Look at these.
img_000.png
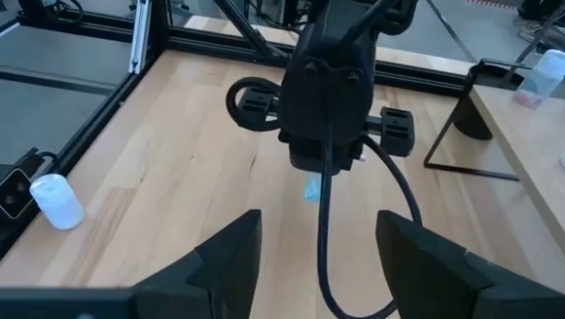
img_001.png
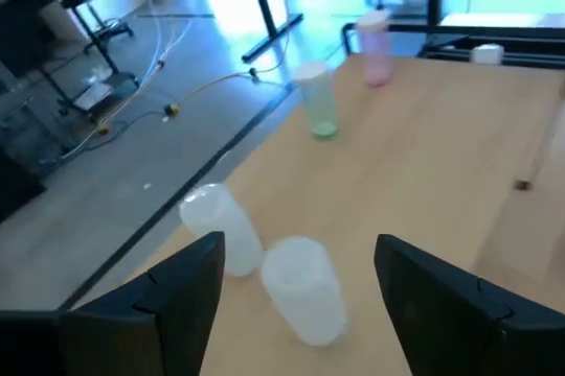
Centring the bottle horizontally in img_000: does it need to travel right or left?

Left.

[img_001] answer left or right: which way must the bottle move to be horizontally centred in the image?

Left.

